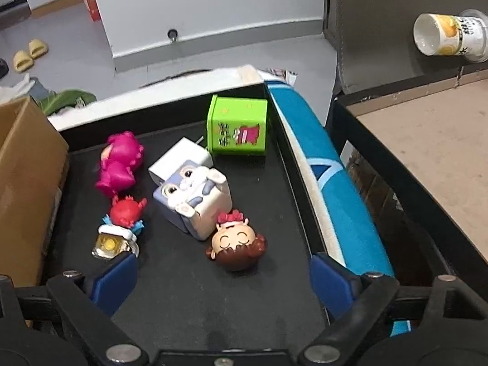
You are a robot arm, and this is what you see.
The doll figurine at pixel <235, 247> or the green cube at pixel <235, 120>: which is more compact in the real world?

The doll figurine

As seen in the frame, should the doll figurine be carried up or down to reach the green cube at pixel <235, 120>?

Up

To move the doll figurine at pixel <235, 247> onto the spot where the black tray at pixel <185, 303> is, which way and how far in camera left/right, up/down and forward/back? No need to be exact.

Left: 4 centimetres, down: 5 centimetres and forward: 1 centimetre

